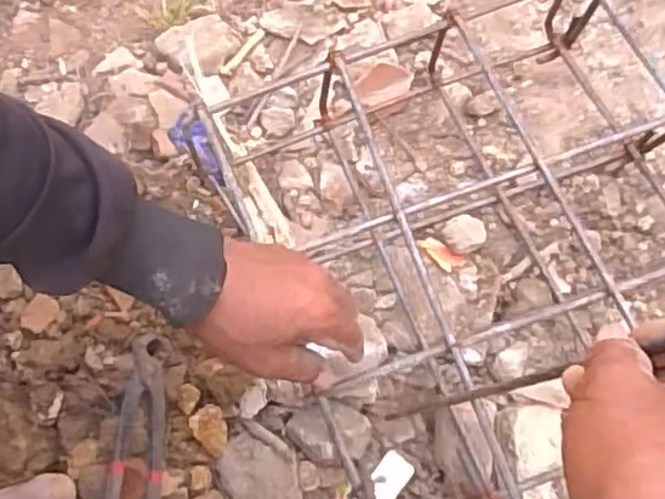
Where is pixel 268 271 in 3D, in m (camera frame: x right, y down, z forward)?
(-0.042, 0.013, 0.447)

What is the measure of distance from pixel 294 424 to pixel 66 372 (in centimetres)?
20.9

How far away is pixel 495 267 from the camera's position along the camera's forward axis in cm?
69.5

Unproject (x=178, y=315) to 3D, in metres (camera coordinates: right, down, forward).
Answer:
(-0.093, 0.038, 0.418)

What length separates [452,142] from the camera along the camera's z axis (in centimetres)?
73.5

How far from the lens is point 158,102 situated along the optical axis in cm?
72.3

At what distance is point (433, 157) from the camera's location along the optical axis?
72.9cm

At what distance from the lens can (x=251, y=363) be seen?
1.467 feet

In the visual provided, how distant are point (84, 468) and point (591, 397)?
45.7cm

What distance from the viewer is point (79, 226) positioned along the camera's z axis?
0.37m

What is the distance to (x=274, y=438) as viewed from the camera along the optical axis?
662mm

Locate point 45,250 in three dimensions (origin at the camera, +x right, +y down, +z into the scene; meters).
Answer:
(-0.155, 0.001, 0.366)

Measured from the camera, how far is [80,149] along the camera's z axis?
38.2 centimetres

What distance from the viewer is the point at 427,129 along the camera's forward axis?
746 mm
